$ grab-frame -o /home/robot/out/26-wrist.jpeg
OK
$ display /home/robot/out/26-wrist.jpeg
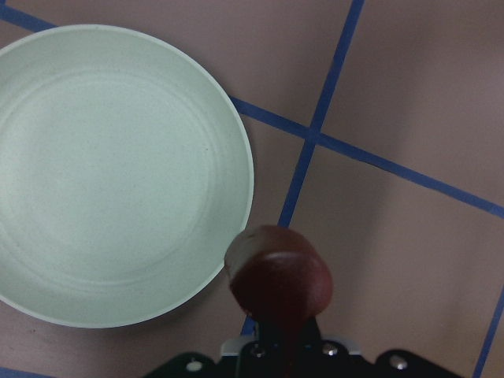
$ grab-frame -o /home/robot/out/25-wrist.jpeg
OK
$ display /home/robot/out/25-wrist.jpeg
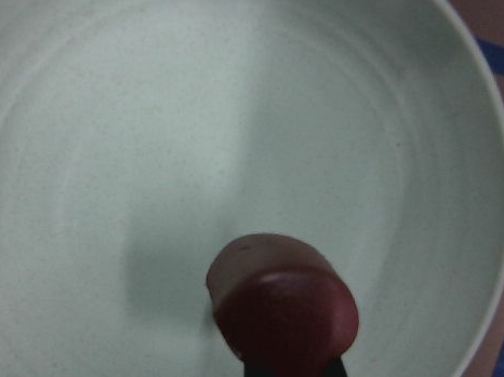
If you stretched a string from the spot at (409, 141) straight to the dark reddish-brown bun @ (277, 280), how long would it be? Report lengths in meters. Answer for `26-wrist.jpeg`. 0.232 meters.
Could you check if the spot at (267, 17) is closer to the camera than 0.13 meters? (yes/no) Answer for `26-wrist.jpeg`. No.
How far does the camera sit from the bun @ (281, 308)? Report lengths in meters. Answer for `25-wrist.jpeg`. 0.135 meters.
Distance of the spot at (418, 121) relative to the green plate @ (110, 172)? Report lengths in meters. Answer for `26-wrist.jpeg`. 0.258 meters.
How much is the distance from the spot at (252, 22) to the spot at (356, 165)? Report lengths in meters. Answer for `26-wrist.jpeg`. 0.143 meters.
